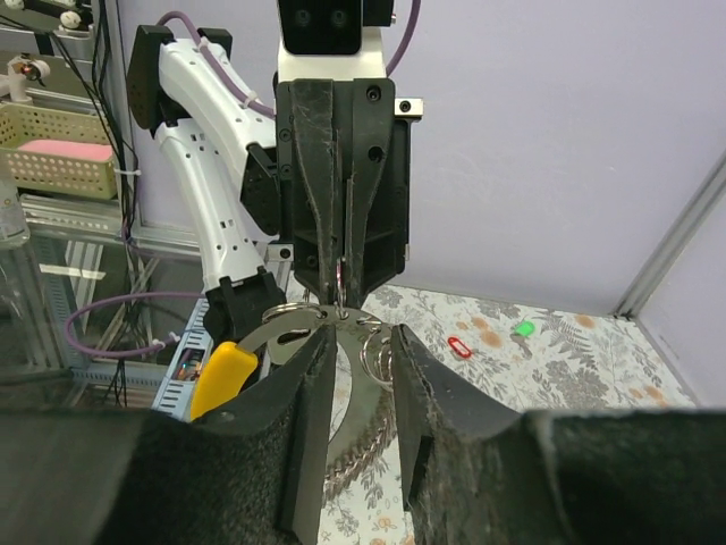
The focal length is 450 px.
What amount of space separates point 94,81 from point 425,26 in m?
0.496

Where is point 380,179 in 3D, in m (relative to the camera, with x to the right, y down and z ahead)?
(0.007, -0.050, 0.227)

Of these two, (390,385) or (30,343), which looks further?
(30,343)

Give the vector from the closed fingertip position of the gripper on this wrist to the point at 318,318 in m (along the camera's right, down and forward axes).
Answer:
(-0.017, -0.004, 0.014)

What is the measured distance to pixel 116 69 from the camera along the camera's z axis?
2.141ft

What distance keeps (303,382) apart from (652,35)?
806 millimetres

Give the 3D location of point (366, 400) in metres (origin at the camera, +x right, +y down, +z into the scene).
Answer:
(0.000, 0.044, 0.159)

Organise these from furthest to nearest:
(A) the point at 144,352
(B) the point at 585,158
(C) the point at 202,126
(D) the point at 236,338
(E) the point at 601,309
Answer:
(E) the point at 601,309 > (B) the point at 585,158 > (A) the point at 144,352 > (D) the point at 236,338 > (C) the point at 202,126

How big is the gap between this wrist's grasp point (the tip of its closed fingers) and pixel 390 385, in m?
0.024

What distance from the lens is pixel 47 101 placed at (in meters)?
1.125

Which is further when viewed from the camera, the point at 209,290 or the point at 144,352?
the point at 144,352

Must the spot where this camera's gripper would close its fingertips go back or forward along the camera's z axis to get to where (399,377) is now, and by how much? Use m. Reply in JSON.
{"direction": "back", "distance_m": 0.038}

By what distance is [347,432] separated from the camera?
6.19 inches

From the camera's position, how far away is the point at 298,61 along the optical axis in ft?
0.772

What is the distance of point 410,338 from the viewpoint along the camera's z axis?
12.6 cm

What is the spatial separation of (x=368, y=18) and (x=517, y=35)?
1.748 feet

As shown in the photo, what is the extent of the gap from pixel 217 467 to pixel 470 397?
56mm

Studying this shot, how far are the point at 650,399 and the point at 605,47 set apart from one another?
563 mm

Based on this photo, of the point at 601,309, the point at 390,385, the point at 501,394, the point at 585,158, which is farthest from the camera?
the point at 601,309

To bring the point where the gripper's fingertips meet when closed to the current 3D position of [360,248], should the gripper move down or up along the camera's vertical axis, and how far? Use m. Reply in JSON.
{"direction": "up", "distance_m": 0.031}

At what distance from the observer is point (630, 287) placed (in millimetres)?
935

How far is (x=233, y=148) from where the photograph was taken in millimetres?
390

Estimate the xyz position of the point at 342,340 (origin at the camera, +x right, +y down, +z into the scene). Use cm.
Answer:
(-0.9, 2.3, 16.3)

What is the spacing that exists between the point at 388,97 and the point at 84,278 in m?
0.806

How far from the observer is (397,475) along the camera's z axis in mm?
528

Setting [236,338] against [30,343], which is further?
[30,343]

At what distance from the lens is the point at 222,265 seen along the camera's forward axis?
1.650 feet
